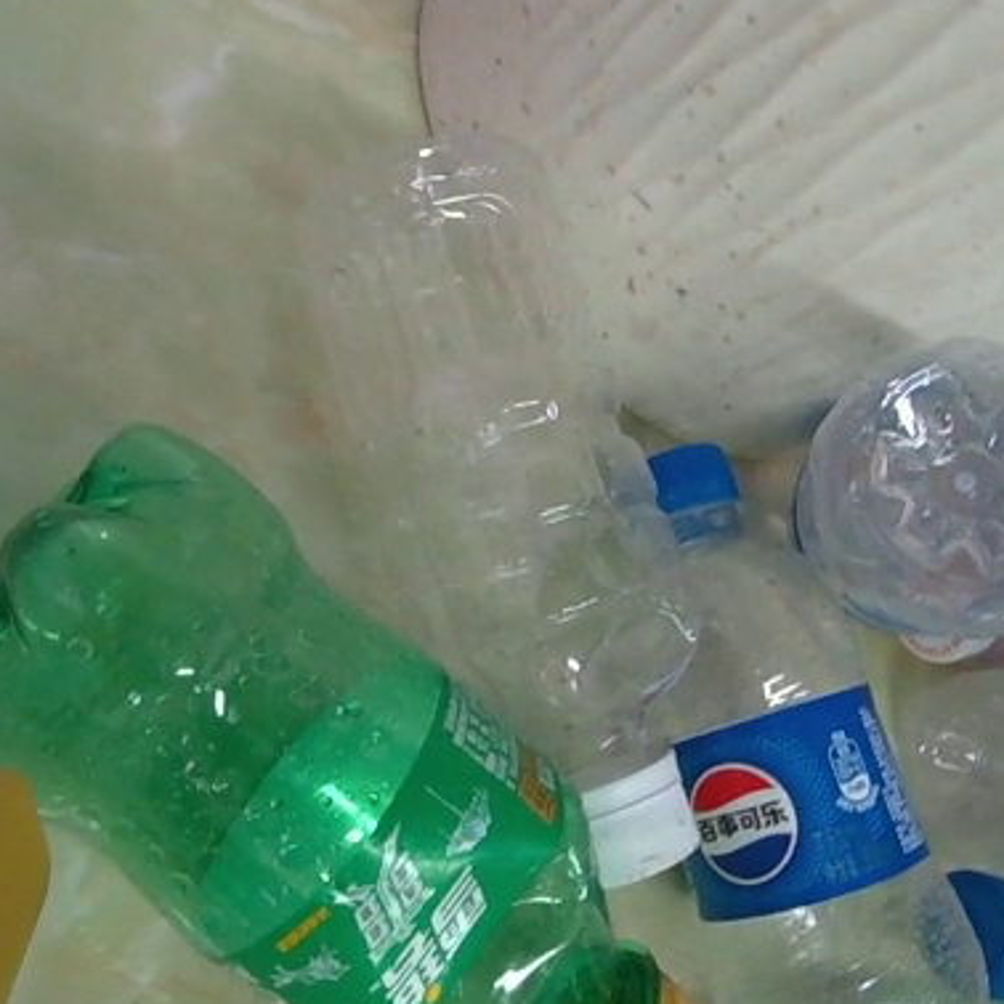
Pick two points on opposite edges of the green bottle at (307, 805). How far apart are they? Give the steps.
Actual span ≈ 5.7 cm
Edges: (188, 933), (438, 665)
Span in the image = √((438 − 188)² + (933 − 665)²) = 367 px
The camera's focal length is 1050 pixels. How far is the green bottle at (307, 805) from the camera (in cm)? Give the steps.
Depth = focal length × actual span / span in the image = 1050 × 5.7 / 367 = 16.3 cm
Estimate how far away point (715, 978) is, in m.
0.26
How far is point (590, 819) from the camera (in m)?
0.21
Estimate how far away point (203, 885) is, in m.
0.15
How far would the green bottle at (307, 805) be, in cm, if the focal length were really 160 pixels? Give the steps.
Depth = focal length × actual span / span in the image = 160 × 5.7 / 367 = 2.5 cm
